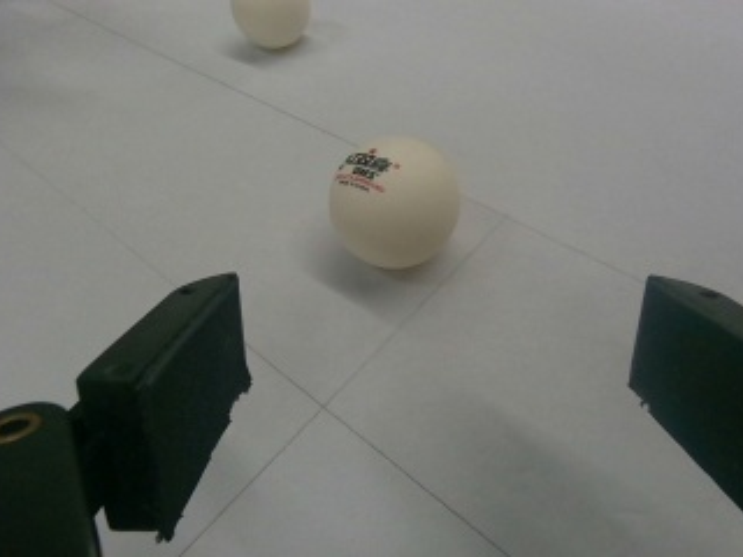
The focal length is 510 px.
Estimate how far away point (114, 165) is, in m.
0.21
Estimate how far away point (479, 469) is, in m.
0.12
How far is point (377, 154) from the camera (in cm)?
14.0
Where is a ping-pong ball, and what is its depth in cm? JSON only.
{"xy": [393, 186], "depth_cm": 13.6}
